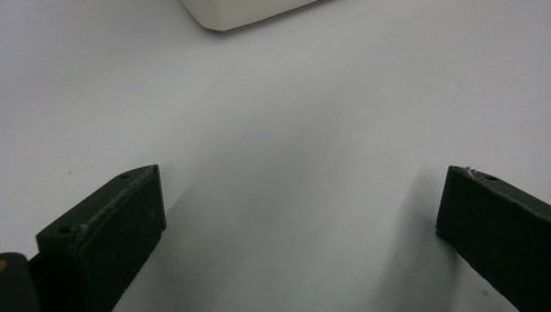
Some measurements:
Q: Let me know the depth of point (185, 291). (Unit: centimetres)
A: 9.0
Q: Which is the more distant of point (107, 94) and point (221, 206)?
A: point (107, 94)
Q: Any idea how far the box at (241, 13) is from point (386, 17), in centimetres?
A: 7.6
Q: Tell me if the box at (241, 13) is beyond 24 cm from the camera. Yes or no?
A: no
